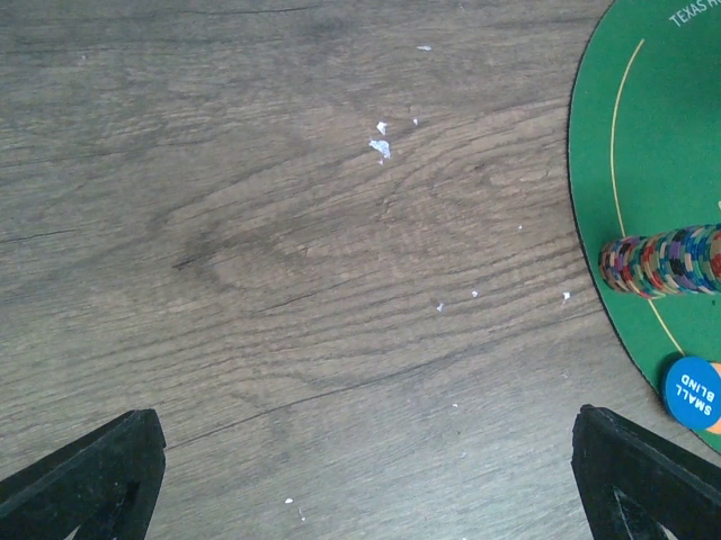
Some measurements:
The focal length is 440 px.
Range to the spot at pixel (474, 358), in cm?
Approx. 28.5 cm

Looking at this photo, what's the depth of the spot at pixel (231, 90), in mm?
Approx. 285 mm

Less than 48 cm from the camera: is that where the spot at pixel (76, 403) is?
Yep

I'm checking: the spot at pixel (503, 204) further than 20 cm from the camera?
Yep

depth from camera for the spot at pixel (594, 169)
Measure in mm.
Approx. 326 mm

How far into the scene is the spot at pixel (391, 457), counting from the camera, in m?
Approx. 0.265 m

